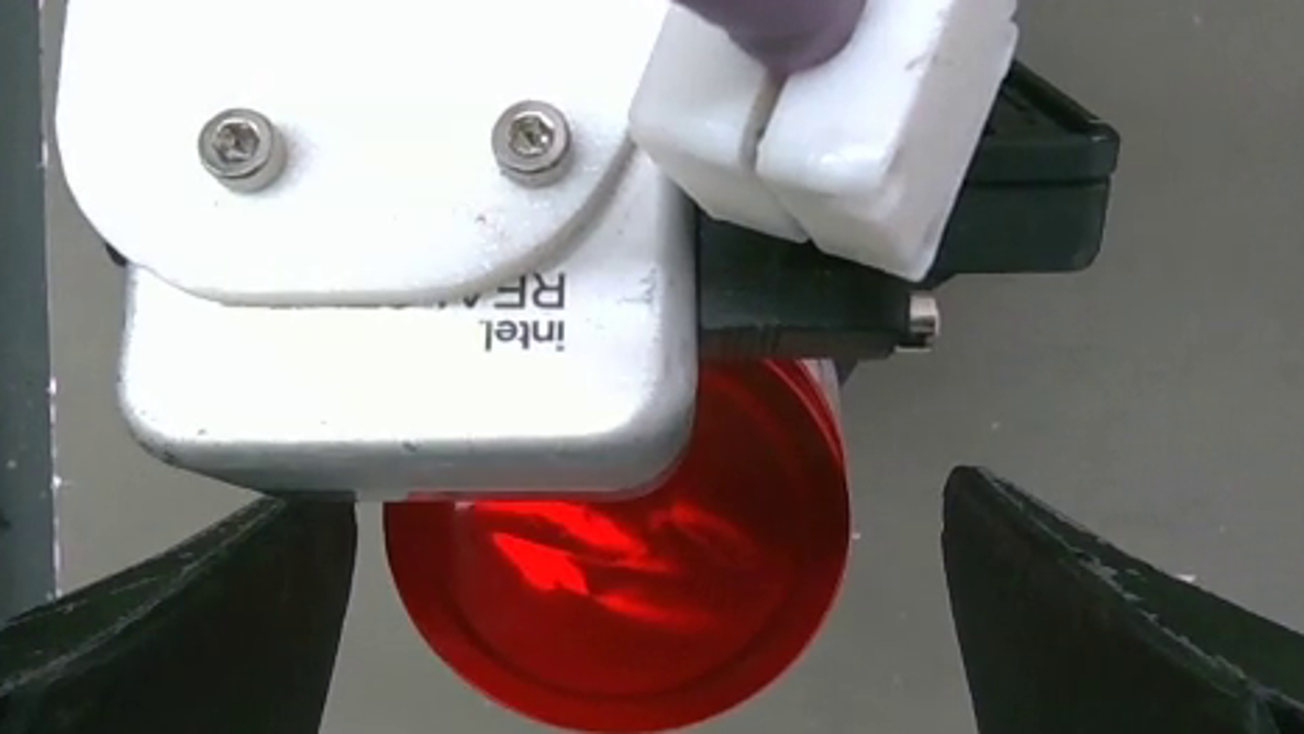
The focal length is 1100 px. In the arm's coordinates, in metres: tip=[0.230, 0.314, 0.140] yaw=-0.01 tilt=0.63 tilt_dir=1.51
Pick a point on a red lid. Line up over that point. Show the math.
Red lid: at (635, 615)
Where the gripper would land: (648, 500)
Gap right in the picture ≈ -0.002 m
Gap up in the picture ≈ -0.014 m
Picture right, in the arm's axes = (cos(yaw), sin(yaw)) = (cos(-0.01), sin(-0.01)) = (1.000, -0.010)
Picture up, in the arm's axes = (-sin(yaw), cos(yaw)) = (0.010, 1.000)
Move = gap right × picture right + gap up × picture up = -0.002 × (1.000, -0.010) + (-0.014) × (0.010, 1.000) = (-0.002, -0.014) m
Target = tip + move = (0.230, 0.314) + (-0.002, -0.014) = (0.228, 0.300) m
Distance to move = √((-0.002)² + (-0.014)²) = 0.014 m
Lined up to begin with (within 0.02 m)? 0.014 < 0.02, so yes
